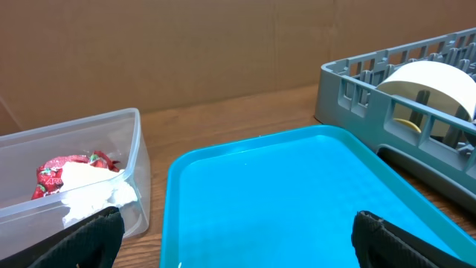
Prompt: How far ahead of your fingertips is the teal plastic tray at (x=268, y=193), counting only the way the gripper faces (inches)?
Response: Still 7 inches.

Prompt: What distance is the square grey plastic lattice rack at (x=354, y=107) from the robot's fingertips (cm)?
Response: Roughly 35 centimetres.

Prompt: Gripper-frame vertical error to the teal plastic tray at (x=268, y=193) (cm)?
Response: For the arm to point straight at the teal plastic tray at (x=268, y=193), its up/down shift in gripper coordinates is 14 centimetres down.

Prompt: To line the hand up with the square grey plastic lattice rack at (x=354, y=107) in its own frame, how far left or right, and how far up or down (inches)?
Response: Move 7 inches to the right and 2 inches down.

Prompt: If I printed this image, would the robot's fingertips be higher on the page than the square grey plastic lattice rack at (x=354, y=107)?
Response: No.

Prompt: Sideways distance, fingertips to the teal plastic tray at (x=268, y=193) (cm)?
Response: Looks like 4 centimetres to the right.

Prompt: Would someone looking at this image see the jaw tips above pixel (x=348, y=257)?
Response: Yes.

